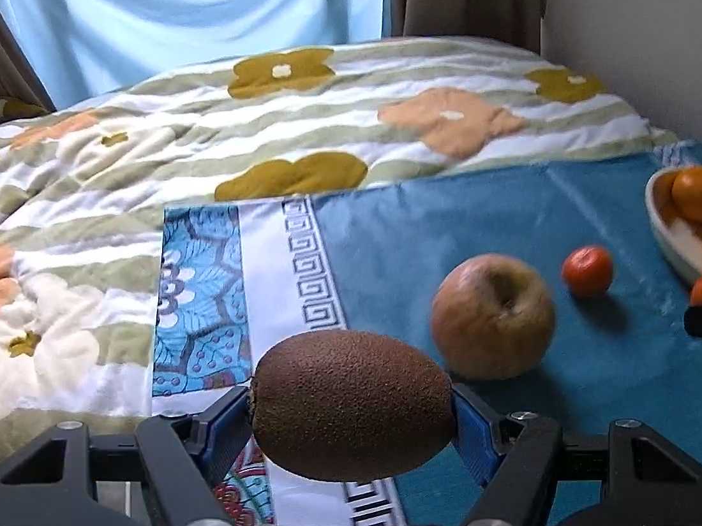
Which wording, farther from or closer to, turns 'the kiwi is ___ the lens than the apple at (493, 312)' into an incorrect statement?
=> farther from
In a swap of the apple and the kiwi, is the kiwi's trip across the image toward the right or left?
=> right
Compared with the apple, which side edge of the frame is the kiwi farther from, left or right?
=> right
